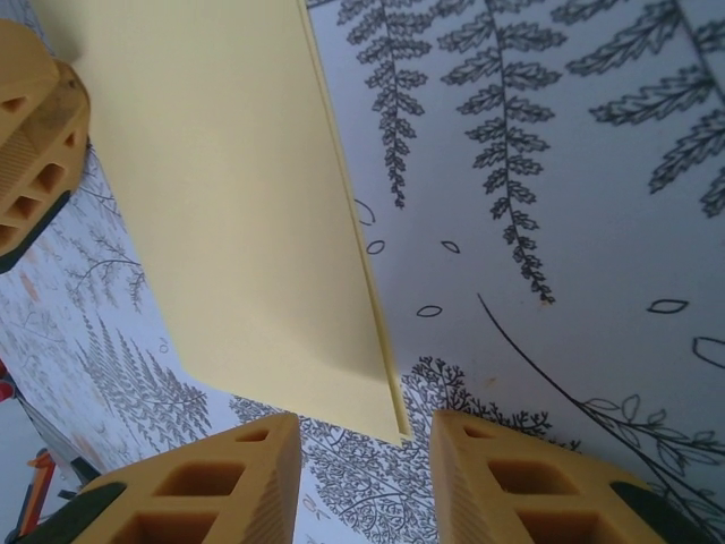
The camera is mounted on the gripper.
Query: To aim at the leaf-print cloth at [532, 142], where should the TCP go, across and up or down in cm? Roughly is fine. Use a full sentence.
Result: To center the leaf-print cloth at [532, 142] on the tool axis, the gripper moves 2cm right and 6cm up.
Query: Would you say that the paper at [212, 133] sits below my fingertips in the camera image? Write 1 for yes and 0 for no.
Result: 0.
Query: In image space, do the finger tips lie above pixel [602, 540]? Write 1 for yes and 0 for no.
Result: 1.
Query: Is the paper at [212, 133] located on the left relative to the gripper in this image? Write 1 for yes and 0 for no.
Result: 1
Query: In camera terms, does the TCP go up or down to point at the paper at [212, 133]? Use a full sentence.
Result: To be aimed dead at the paper at [212, 133], I should move in my camera view up.
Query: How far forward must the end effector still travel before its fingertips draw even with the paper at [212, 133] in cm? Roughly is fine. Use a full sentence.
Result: The approach depth from the fingertips to the paper at [212, 133] is about 3cm.
